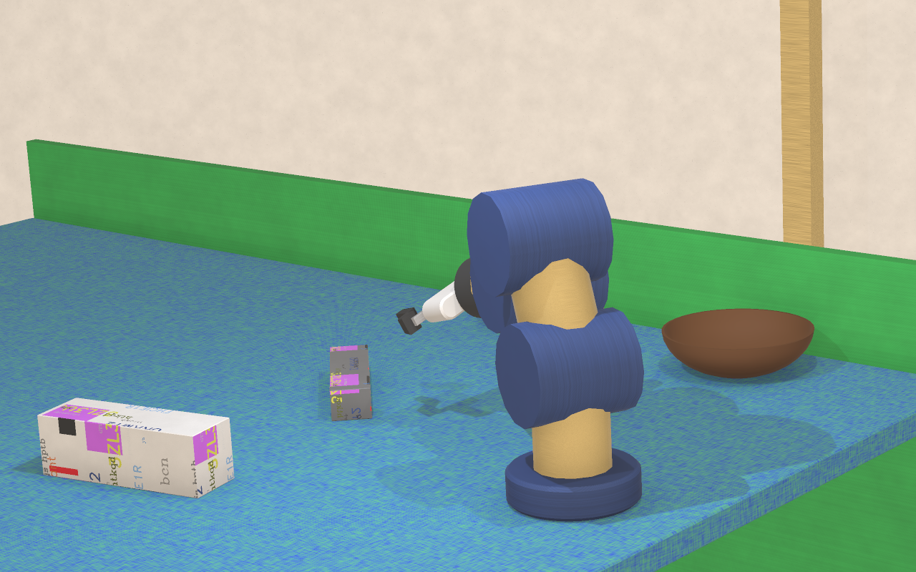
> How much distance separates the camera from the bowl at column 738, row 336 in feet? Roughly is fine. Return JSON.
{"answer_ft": 9}
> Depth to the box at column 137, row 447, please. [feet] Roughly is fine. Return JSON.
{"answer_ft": 7}
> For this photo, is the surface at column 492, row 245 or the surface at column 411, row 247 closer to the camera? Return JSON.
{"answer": "surface at column 492, row 245"}
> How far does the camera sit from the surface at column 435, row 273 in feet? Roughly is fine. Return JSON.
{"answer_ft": 10}
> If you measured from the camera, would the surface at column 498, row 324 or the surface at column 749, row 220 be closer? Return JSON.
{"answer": "surface at column 498, row 324"}
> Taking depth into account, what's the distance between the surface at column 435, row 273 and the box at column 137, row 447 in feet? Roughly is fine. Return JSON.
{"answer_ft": 3}
